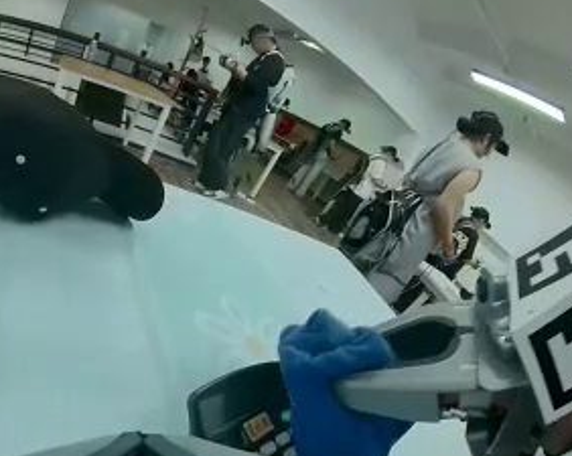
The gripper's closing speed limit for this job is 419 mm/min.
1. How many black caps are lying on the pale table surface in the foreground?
There is one black cap lying on it.
2. Out of the calculator located at (238, 410) and the surface at (317, 195), which one is the farther away?
The surface at (317, 195) lies farther out.
3. Tell me the distance from the viewpoint to the cloth located at (335, 388). I need it in meters.
It's 0.202 m away.
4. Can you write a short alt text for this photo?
A gripper works at a pale tabletop in a busy room where several people stand in the background.
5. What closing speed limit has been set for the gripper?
419 mm/min
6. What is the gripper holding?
A blue cloth
7. Am I right that the surface at (110, 331) is closer to the camera than the surface at (9, 438), or not? Answer yes or no.
No
